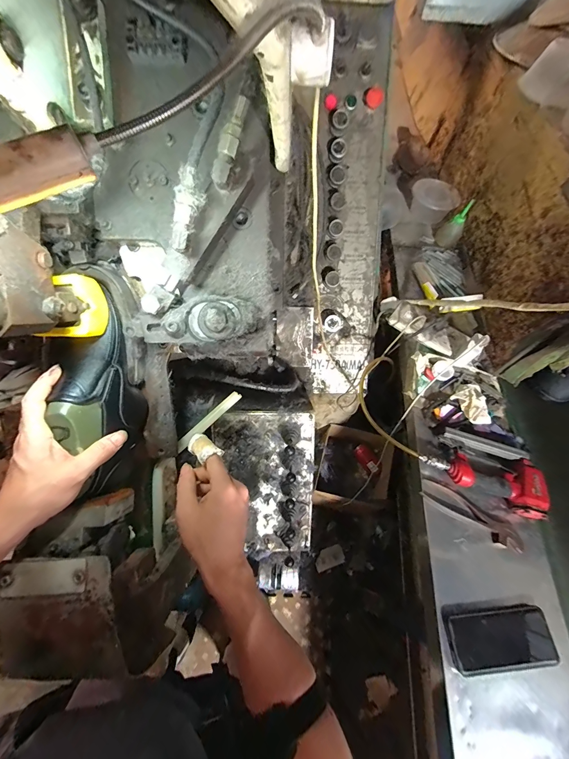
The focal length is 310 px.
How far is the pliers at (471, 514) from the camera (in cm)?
62.0
